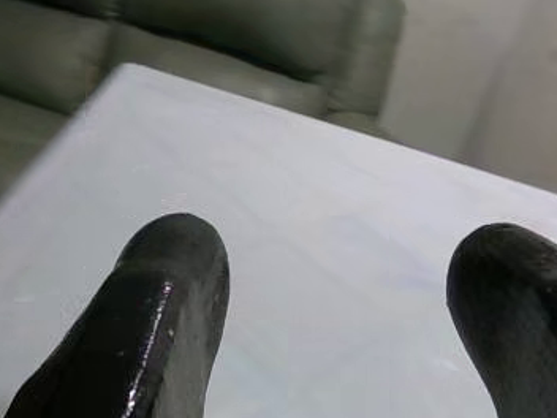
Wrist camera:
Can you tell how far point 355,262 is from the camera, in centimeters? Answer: I'd say 47.4 centimeters.
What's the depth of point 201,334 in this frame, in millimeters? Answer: I'd say 82 millimeters.
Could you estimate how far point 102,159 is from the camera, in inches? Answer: About 19.7 inches.
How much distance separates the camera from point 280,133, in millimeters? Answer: The camera is 753 millimeters from point 280,133.
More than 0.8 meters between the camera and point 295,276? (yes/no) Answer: No
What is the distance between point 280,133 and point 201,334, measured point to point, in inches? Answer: Estimated: 26.7 inches.
